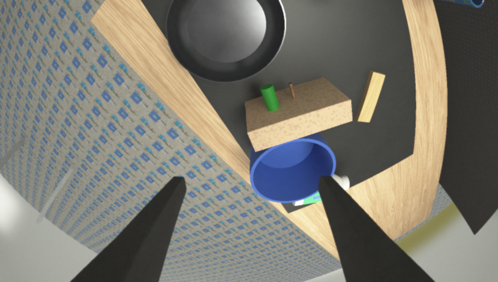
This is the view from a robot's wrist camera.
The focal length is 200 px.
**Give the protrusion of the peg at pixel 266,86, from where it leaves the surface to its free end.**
3 cm

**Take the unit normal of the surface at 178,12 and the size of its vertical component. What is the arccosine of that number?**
52°

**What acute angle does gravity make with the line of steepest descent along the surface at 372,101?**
90°

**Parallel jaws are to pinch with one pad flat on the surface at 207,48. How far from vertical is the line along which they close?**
0°

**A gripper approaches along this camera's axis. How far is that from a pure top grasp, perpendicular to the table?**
35°

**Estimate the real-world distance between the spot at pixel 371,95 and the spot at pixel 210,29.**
27 cm

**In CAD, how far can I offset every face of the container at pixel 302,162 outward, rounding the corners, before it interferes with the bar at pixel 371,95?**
8 cm

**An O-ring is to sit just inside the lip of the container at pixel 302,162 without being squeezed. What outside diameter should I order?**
12 cm

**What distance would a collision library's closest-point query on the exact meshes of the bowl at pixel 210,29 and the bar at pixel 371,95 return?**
16 cm

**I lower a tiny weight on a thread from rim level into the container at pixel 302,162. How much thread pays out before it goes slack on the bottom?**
7 cm

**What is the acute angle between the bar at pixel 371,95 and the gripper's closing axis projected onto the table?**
85°

